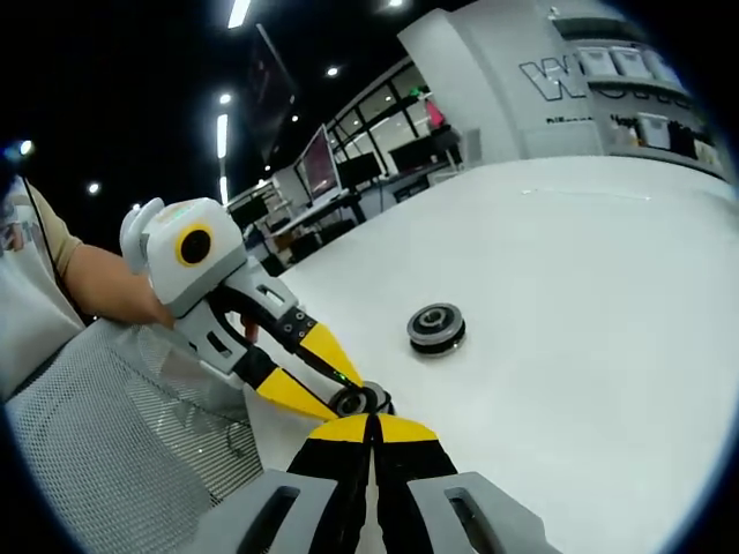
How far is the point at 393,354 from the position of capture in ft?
0.611

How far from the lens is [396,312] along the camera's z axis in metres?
0.237

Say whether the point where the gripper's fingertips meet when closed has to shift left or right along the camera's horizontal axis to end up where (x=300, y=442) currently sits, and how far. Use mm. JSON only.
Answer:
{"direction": "left", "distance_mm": 54}

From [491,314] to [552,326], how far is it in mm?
52

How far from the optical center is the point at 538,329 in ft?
0.459

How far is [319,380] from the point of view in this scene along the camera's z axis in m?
0.194

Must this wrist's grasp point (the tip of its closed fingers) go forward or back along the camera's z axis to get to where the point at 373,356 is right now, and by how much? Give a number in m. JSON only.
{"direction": "forward", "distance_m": 0.069}

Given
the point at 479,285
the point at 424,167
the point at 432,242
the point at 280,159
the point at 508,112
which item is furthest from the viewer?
the point at 280,159

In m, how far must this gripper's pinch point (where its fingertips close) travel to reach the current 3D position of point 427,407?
0.030

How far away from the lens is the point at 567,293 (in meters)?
0.150

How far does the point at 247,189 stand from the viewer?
4.257 metres

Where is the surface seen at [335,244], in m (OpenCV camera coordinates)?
(-0.099, -0.125, 0.628)

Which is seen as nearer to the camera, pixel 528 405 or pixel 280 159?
pixel 528 405

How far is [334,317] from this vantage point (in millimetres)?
279

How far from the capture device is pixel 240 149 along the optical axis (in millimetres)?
2991

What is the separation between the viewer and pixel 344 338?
0.762 feet

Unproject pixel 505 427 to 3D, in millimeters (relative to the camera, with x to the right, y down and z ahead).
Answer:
(68, 70, 98)

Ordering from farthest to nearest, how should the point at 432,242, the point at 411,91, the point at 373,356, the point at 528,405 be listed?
the point at 411,91
the point at 432,242
the point at 373,356
the point at 528,405

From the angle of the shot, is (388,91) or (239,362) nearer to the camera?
(239,362)

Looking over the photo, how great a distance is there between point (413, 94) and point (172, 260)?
3750mm

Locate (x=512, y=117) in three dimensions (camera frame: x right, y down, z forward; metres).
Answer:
(1.233, -1.552, 1.486)

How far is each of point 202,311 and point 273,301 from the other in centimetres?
5.3

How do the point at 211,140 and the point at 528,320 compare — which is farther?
the point at 211,140

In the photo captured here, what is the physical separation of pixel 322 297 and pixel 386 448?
11.46 inches

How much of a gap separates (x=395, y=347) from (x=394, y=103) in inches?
154.46

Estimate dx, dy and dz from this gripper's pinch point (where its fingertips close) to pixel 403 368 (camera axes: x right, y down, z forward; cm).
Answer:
(1.8, -0.6, 4.3)

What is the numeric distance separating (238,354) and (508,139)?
7.890ft
